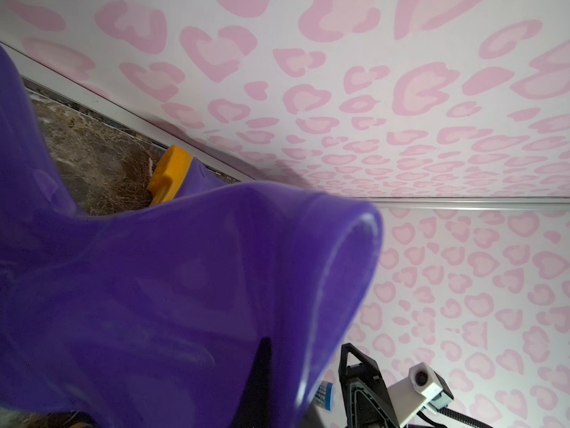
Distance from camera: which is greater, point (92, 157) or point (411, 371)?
Point (411, 371).

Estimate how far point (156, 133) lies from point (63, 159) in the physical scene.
14.1 cm.

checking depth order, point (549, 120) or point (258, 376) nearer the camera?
Point (258, 376).

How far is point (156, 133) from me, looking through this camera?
37.4 cm.

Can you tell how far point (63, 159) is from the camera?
25.3 cm.

